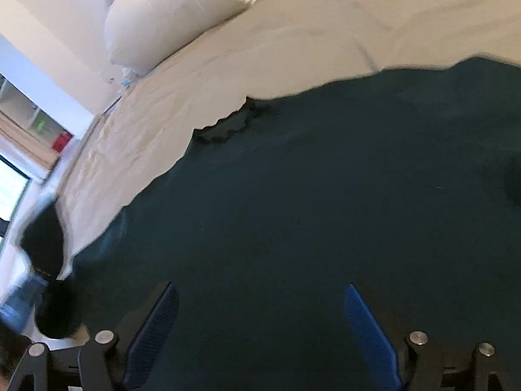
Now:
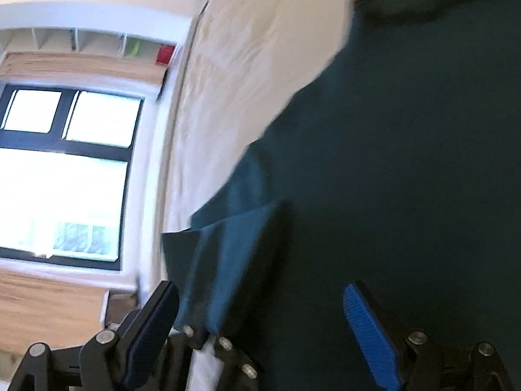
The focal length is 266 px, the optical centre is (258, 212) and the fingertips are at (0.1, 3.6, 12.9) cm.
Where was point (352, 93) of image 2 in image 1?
[181, 177]
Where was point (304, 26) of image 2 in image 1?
[171, 142]
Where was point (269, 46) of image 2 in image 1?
[148, 152]
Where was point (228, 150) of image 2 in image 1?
[107, 214]
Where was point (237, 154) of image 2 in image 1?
[113, 214]
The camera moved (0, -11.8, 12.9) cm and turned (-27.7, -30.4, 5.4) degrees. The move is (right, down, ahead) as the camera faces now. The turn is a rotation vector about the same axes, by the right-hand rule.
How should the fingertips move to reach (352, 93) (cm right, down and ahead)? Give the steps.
Same point in image 1: (181, 177)
Lens distortion: too large to triangulate
Depth ~ 13.7 cm
Right of the camera ~ 5.5 cm
Down from the camera ~ -6.9 cm
From the fingertips = (right, down, depth) - fingertips = (5.5, -6.9, 13.7) - (0.1, 3.6, 12.9) = (5.4, -10.5, 0.8) cm
Between the fingers? no
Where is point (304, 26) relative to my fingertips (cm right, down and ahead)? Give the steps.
Same point in image 1: (171, 142)
Lens distortion: too large to triangulate
Depth ~ 18.4 cm
Right of the camera ~ 4.0 cm
Down from the camera ~ -15.9 cm
From the fingertips = (right, down, depth) - fingertips = (4.0, -15.9, 18.4) - (0.1, 3.6, 12.9) = (3.9, -19.5, 5.5) cm
Between the fingers? no
